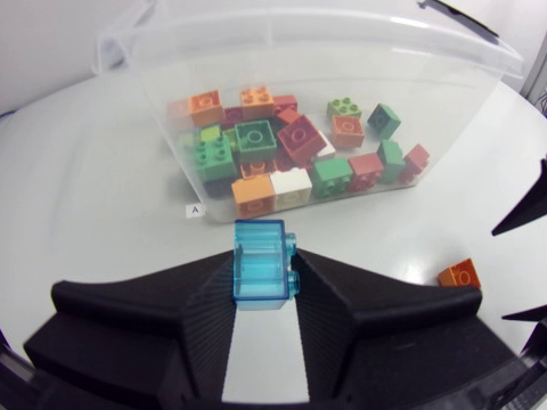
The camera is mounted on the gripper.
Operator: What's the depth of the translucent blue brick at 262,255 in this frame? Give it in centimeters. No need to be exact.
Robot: I'd estimate 9 cm.
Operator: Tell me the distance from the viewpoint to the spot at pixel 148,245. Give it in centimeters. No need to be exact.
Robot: About 21 cm.
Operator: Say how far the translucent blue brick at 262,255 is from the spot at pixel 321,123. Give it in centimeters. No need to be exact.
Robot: About 9 cm.
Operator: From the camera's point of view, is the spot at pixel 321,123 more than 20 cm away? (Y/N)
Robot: N
